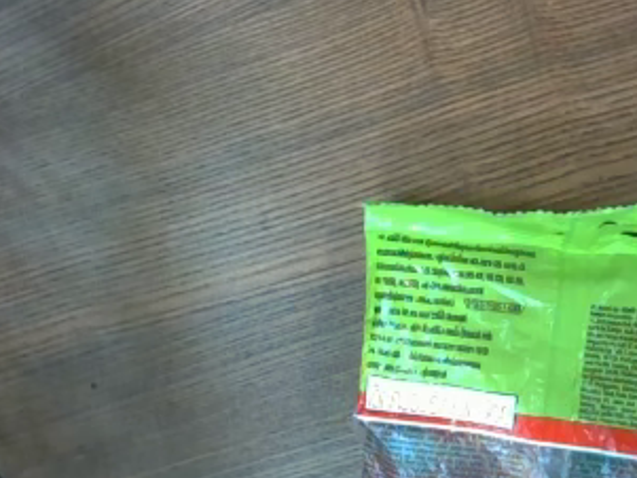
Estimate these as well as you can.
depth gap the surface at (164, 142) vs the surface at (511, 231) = 49 millimetres
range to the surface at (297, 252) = 260 millimetres
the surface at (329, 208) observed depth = 256 millimetres
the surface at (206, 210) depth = 266 millimetres
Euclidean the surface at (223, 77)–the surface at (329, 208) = 63 millimetres
